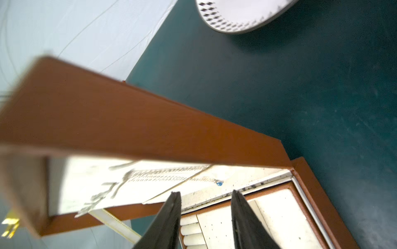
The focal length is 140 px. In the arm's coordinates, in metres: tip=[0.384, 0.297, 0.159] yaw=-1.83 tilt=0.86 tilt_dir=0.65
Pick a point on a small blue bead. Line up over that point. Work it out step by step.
Small blue bead: at (219, 182)
Going straight down, the gripper lands at: (254, 170)
Gap right in the picture ≈ -0.046 m
Gap up in the picture ≈ -0.023 m
Picture right, in the arm's axes = (cos(yaw), sin(yaw)) = (cos(-1.83), sin(-1.83)) = (-0.256, -0.967)
Picture up, in the arm's axes = (-sin(yaw), cos(yaw)) = (0.967, -0.256)
Move = gap right × picture right + gap up × picture up = -0.046 × (-0.256, -0.967) + (-0.023) × (0.967, -0.256) = (-0.010, 0.050) m
New position = tip + move = (0.384, 0.297) + (-0.010, 0.050) = (0.374, 0.347) m
Length of the move = √((-0.010)² + 0.050²) = 0.051 m
Already lined up (within 0.02 m)? 0.051 ≥ 0.02, so no
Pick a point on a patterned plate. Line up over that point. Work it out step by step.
Patterned plate: at (240, 17)
Going straight down, the gripper lands at: (254, 170)
Gap right in the picture ≈ -0.039 m
Gap up in the picture ≈ 0.206 m
Picture right, in the arm's axes = (cos(yaw), sin(yaw)) = (cos(-1.83), sin(-1.83)) = (-0.256, -0.967)
Picture up, in the arm's axes = (-sin(yaw), cos(yaw)) = (0.967, -0.256)
Move = gap right × picture right + gap up × picture up = -0.039 × (-0.256, -0.967) + 0.206 × (0.967, -0.256) = (0.209, -0.015) m
New position = tip + move = (0.384, 0.297) + (0.209, -0.015) = (0.593, 0.282) m
Length of the move = √(0.209² + (-0.015)²) = 0.210 m
Already lined up (within 0.02 m)? 0.210 ≥ 0.02, so no
